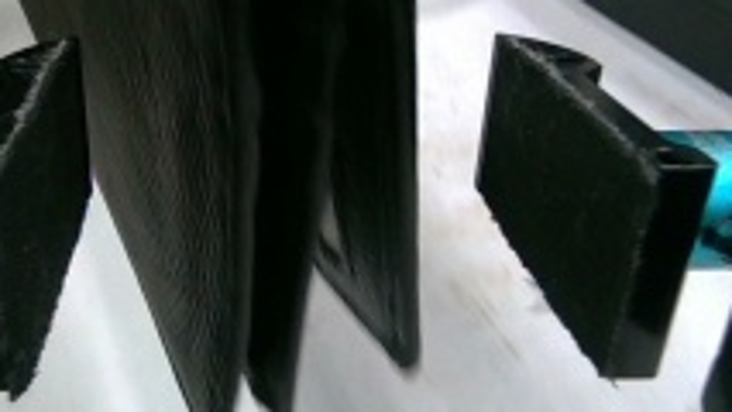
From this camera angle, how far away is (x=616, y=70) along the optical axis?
0.28 metres

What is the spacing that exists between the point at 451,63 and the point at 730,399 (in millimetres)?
218

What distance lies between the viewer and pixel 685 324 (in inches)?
8.21

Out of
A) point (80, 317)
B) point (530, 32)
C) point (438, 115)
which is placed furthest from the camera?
point (530, 32)

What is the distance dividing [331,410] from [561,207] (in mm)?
118

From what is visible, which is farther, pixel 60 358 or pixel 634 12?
pixel 634 12

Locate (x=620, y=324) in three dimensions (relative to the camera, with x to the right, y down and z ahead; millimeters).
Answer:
(27, 12, 89)

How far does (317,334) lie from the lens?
0.21m

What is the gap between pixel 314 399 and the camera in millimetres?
200

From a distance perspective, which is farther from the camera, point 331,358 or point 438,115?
point 438,115

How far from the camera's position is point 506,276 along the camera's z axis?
22.3cm

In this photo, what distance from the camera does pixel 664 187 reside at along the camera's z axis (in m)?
0.08

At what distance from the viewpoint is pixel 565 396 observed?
0.20 metres

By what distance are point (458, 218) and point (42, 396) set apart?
0.13 metres

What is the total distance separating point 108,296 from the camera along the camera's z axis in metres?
0.23

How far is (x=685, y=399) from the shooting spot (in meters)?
0.20

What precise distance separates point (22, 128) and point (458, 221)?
0.17 meters

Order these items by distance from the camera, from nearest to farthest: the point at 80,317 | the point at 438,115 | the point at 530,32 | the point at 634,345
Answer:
the point at 634,345 → the point at 80,317 → the point at 438,115 → the point at 530,32

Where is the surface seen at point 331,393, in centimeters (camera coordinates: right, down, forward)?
(-1.0, 4.8, 20.1)

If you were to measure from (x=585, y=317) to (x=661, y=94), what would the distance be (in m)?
0.19

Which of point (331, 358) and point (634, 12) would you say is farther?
point (634, 12)

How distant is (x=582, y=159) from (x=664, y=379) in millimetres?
125

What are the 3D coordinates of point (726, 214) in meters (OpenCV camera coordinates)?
(0.038, 0.001, 0.090)
